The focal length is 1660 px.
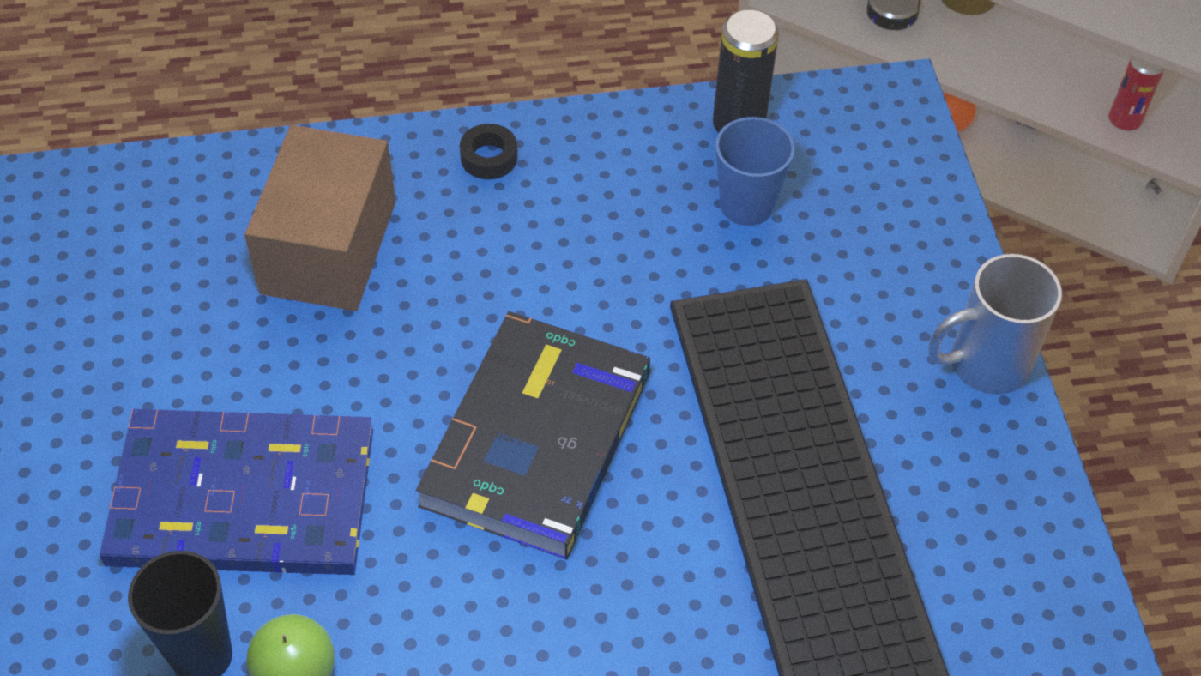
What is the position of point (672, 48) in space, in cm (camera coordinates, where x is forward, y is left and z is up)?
(301.4, -13.0, 52.7)

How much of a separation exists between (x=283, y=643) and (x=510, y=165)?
55.3 centimetres

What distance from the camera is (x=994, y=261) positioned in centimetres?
142.5

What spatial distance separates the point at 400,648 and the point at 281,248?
37.3 centimetres

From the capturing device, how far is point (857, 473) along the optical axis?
1.407m

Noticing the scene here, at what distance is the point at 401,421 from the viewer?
57.03 inches

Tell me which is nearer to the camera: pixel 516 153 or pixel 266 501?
pixel 266 501

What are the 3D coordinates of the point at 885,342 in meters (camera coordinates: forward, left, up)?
(1.506, -0.259, -0.004)

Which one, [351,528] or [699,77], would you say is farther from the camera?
[699,77]

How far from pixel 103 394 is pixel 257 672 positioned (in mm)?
337

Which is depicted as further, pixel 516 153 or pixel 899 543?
pixel 516 153

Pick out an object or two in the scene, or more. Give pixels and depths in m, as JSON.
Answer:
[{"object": "can", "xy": [745, 67], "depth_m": 1.553}, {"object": "cup", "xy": [756, 156], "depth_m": 1.578}]

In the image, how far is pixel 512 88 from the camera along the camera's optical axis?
9.676 feet

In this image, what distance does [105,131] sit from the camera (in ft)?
9.429

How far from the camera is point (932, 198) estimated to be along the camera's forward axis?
63.20 inches

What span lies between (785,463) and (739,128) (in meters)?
0.335

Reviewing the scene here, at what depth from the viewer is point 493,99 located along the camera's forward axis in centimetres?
293.4

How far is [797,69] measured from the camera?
296.8 centimetres
